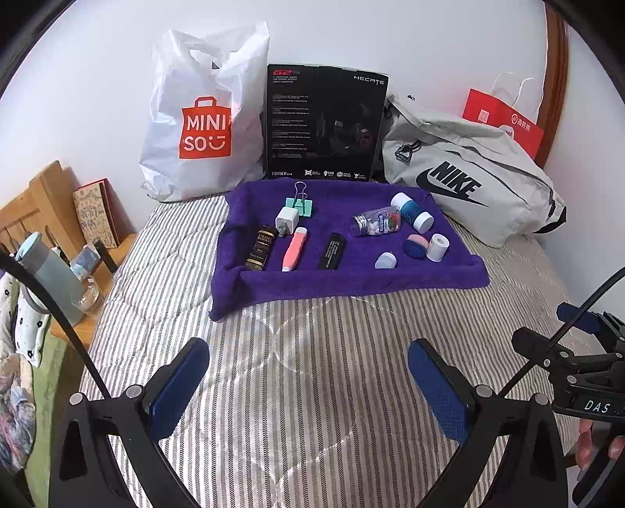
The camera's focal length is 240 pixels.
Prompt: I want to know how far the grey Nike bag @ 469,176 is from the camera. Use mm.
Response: 331

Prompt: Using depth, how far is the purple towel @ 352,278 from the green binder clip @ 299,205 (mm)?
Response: 163

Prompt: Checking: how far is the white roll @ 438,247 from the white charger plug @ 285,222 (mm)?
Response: 220

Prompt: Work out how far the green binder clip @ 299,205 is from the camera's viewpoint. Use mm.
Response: 362

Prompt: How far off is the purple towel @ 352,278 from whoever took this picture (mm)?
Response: 257

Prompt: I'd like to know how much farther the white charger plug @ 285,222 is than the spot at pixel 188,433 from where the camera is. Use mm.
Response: 163

